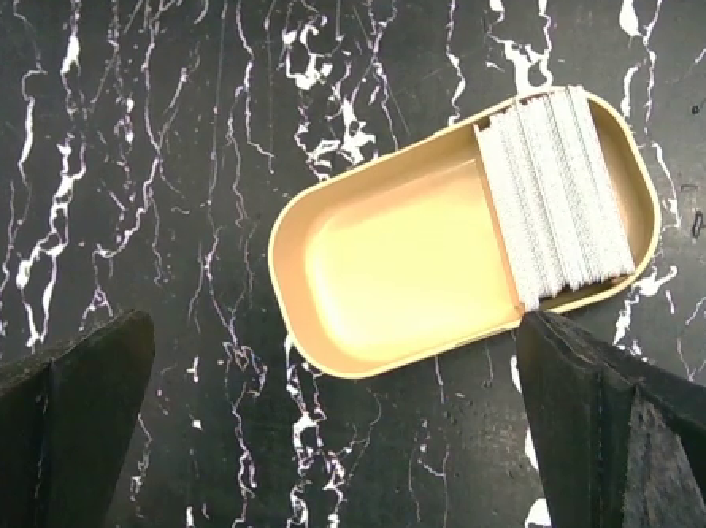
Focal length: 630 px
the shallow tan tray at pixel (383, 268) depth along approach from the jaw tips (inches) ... 5.3
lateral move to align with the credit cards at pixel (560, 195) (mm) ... right 93
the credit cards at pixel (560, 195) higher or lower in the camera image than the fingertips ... higher
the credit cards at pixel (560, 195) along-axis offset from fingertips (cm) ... 10.5
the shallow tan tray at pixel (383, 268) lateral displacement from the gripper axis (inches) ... right 0.8
